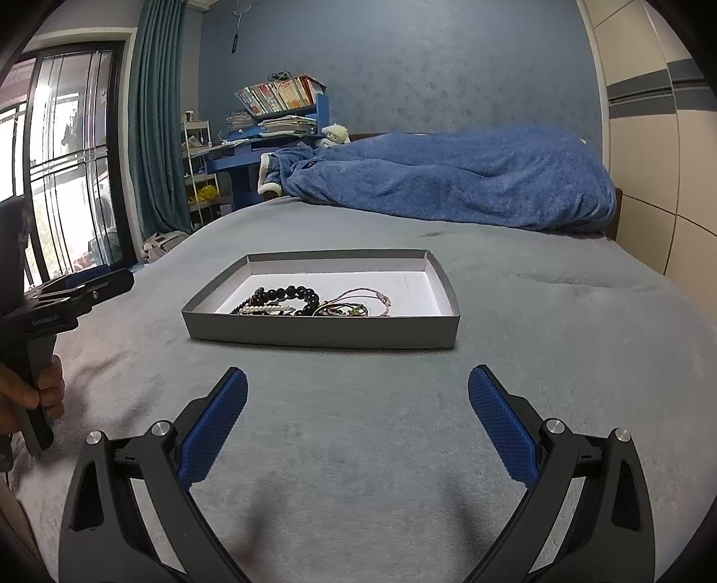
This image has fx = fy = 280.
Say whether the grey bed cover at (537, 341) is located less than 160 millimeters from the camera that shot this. No
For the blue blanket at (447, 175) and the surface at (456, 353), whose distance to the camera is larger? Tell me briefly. Looks like the blue blanket at (447, 175).
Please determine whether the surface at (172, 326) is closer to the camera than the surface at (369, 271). Yes
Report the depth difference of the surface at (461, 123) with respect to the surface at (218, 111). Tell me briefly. -370 millimeters, approximately.
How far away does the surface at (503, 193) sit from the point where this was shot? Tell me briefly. Maybe 776 millimeters.
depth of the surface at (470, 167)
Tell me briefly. 873 millimeters or so.
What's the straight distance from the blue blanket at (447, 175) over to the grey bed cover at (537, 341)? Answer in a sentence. I get 768 millimeters.
